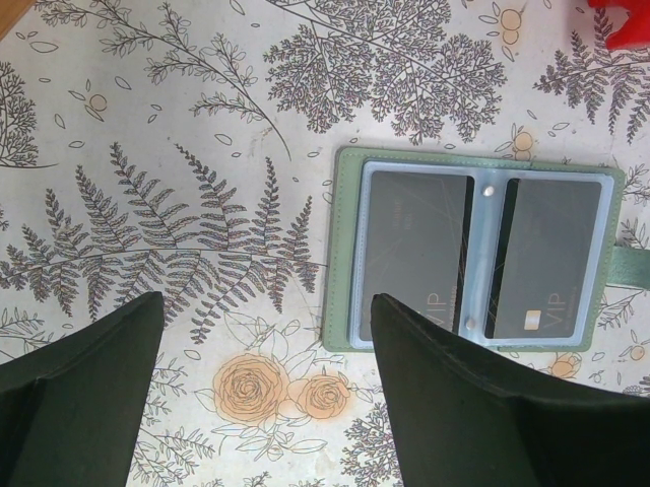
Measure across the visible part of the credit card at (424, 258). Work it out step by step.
Physical size ≈ 5.2 cm
Opposite edges: (366, 253), (464, 262)
Apparent size = √((464 − 366)² + (262 − 253)²) = 98 px
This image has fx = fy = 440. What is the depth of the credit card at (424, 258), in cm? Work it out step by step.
Distance from the camera = focal length × physical size / apparent size = 440 × 5.2 / 98 = 23.3 cm
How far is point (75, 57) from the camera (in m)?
0.192
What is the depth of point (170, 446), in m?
0.231
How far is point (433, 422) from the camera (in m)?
0.094
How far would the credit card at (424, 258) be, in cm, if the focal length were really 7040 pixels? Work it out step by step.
Distance from the camera = focal length × physical size / apparent size = 7040 × 5.2 / 98 = 373.6 cm
